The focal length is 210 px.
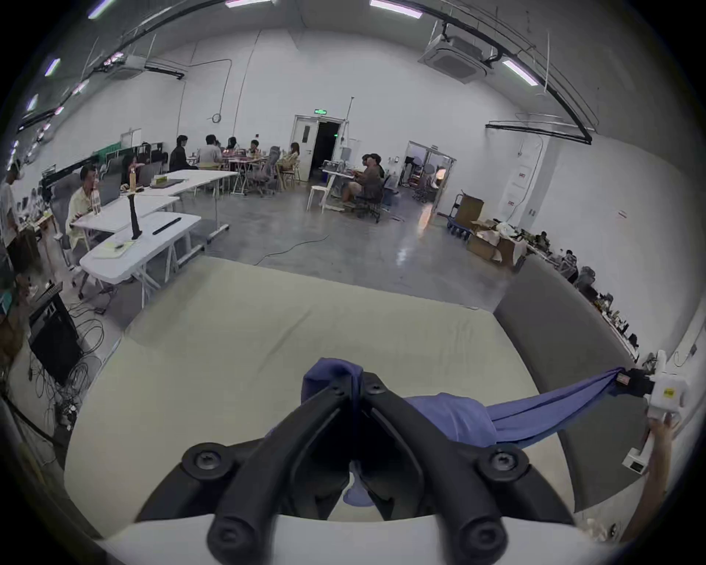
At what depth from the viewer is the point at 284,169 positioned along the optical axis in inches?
171.28

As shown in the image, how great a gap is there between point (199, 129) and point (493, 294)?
9.13 m

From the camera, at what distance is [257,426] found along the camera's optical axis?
46.1 cm

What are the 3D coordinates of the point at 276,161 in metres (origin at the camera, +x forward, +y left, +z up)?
(3.646, 1.568, 2.497)

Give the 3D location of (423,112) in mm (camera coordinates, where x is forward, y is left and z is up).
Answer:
(4758, -2123, 5217)

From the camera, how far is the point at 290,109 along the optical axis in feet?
15.13

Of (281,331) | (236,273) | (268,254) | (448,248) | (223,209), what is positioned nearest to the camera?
(281,331)

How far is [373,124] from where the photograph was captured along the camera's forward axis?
5.04 meters

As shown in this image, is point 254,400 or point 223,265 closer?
point 254,400

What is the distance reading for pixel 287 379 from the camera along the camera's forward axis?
24.29 inches

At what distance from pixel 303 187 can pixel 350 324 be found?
5.27 metres

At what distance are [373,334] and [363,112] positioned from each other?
6547mm

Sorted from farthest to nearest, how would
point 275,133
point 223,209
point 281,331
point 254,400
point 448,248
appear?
1. point 275,133
2. point 448,248
3. point 223,209
4. point 281,331
5. point 254,400

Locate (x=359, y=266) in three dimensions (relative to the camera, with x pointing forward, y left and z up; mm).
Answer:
(2401, -66, 188)

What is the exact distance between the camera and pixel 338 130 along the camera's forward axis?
513.4 centimetres

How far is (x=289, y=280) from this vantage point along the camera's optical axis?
1.04m

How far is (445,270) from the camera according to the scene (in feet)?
9.88

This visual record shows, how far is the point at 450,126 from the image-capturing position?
496.4 centimetres

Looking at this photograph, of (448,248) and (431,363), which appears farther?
(448,248)

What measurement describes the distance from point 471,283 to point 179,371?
3.39 metres

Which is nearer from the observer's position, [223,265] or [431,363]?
[431,363]

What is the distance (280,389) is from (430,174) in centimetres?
743.3

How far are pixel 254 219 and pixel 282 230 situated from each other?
58.6cm
